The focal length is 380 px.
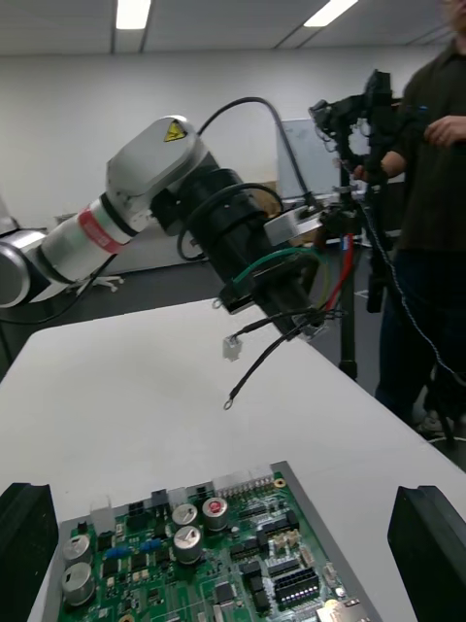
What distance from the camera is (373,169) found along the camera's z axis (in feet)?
3.196

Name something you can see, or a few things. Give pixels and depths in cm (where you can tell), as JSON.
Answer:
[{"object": "small white plug", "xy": [230, 347]}, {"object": "board", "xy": [193, 573], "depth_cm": 24.6}]

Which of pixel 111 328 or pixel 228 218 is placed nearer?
pixel 228 218

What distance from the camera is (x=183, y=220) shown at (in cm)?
42.9

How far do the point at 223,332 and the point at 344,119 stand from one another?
66.9cm

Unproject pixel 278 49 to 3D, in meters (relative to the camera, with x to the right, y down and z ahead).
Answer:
(0.690, -3.590, 5.156)

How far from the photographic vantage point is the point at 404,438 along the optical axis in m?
0.562

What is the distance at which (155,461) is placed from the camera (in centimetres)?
56.9

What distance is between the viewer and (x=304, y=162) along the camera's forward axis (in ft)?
15.485

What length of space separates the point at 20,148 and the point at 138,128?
1434 millimetres

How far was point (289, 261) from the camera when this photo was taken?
16.11 inches

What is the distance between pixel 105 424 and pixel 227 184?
47.8cm

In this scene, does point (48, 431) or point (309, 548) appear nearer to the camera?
point (309, 548)

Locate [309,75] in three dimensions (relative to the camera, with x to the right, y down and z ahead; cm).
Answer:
(115.2, -334.0, 533.4)

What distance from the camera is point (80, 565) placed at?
24.1cm

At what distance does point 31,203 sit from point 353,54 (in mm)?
4917

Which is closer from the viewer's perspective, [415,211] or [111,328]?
[111,328]

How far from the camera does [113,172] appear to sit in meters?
0.424
